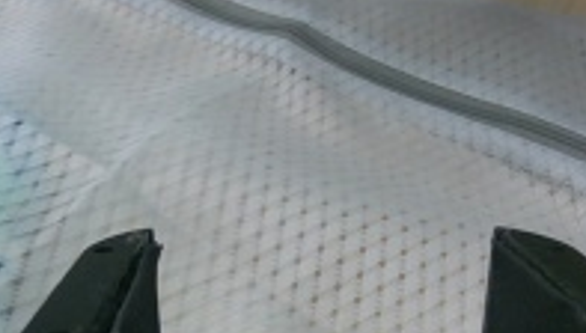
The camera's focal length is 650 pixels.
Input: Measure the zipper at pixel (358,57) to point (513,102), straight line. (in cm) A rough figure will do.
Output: about 6 centimeters
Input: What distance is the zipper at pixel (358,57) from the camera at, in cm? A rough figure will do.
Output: about 26 centimeters
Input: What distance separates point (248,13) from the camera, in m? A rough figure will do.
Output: about 0.28 meters
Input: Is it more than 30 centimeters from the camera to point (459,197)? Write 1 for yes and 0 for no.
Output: 0
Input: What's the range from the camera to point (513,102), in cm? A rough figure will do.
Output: about 25 centimeters
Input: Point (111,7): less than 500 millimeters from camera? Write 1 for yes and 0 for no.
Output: 1
